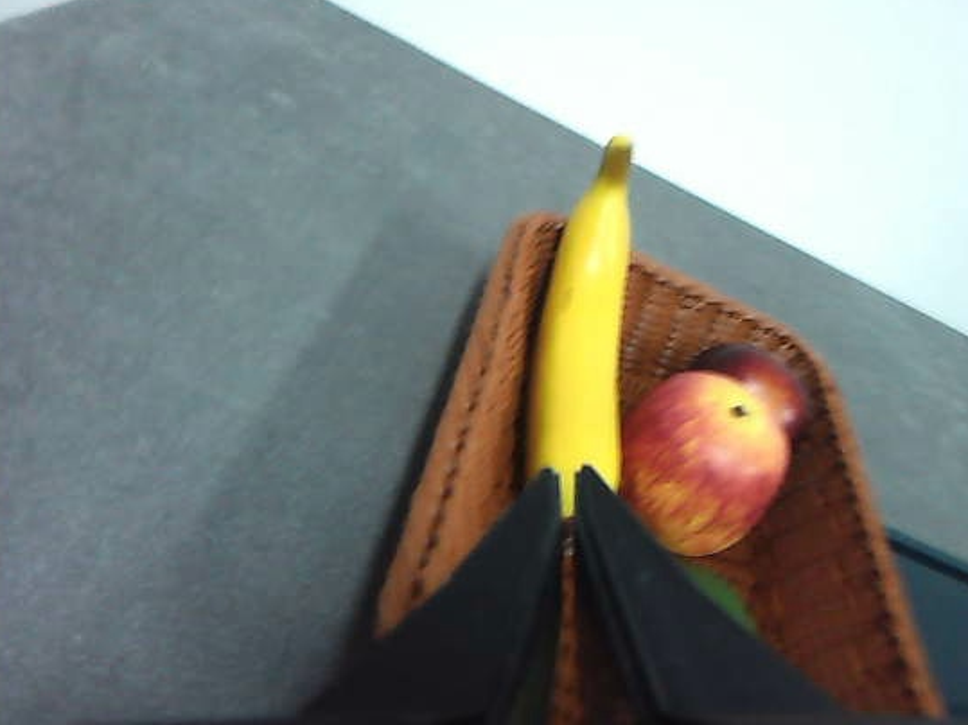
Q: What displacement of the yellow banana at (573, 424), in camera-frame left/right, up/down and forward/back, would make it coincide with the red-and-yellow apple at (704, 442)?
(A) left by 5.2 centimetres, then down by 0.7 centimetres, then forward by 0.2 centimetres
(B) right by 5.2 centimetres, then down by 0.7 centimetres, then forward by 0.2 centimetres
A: (B) right by 5.2 centimetres, then down by 0.7 centimetres, then forward by 0.2 centimetres
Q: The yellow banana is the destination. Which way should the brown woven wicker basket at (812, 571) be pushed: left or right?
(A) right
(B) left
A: (B) left
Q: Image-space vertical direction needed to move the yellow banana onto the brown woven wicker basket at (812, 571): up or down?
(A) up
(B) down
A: (B) down
